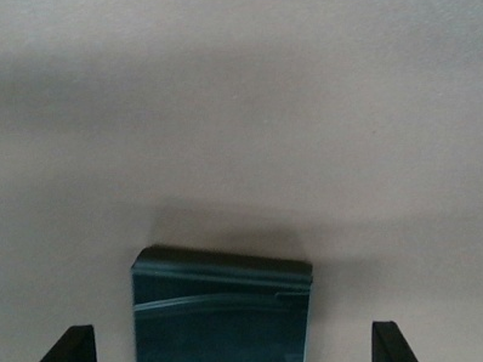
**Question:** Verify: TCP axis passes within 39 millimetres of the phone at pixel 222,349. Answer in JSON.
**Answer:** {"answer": true}

